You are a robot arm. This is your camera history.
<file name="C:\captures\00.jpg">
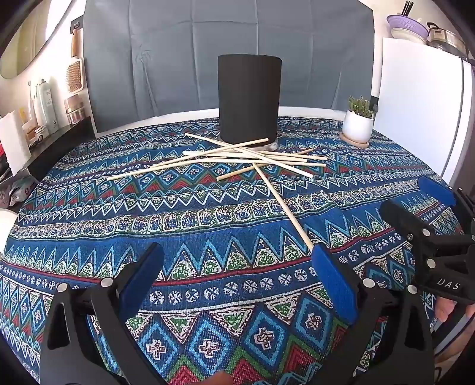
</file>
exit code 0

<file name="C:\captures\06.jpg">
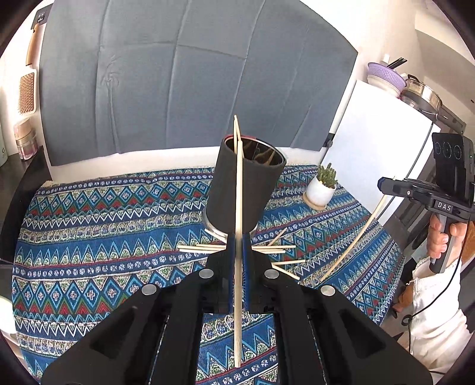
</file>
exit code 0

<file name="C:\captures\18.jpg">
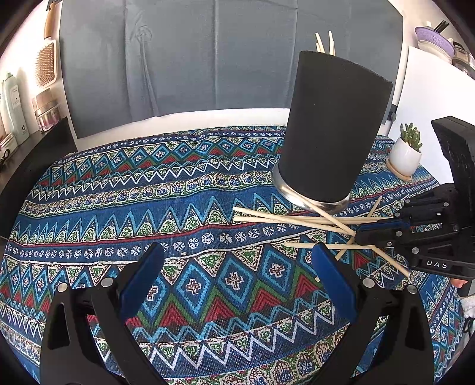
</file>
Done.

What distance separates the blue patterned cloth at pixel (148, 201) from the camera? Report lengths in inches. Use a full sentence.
The camera sees the blue patterned cloth at pixel (148, 201) at a depth of 7.6 inches.

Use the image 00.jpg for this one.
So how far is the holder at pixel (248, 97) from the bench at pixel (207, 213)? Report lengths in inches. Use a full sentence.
The vector from the holder at pixel (248, 97) to the bench at pixel (207, 213) has a length of 7.2 inches.

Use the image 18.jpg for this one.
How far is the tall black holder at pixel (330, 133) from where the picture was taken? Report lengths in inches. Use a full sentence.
The camera is separated from the tall black holder at pixel (330, 133) by 5.8 inches.

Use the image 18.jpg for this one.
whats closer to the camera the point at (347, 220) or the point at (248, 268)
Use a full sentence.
Between the point at (248, 268) and the point at (347, 220), the nearer to the camera turns out to be the point at (248, 268).

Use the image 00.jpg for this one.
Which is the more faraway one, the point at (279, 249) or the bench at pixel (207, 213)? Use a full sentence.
In terms of distance to the camera, between the point at (279, 249) and the bench at pixel (207, 213) the larger belongs to the bench at pixel (207, 213).

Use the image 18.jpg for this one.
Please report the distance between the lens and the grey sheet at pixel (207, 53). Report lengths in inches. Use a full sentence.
In camera coordinates, the grey sheet at pixel (207, 53) has a depth of 12.4 inches.

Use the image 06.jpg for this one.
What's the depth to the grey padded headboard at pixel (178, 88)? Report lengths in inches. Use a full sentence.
The depth at the grey padded headboard at pixel (178, 88) is 16.1 inches.

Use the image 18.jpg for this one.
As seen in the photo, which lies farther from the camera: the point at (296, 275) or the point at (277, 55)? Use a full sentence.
Of the point at (296, 275) and the point at (277, 55), the one with the larger depth is the point at (277, 55).

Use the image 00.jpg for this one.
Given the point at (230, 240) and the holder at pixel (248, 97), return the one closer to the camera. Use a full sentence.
Depth-wise, of the point at (230, 240) and the holder at pixel (248, 97), the nearer is the point at (230, 240).

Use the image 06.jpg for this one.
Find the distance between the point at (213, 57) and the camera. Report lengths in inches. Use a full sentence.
Relative to the camera, the point at (213, 57) sits at a depth of 15.3 inches.

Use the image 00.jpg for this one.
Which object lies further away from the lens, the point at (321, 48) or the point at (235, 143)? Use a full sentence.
Of the pair the point at (321, 48) and the point at (235, 143), the one farther out is the point at (321, 48).

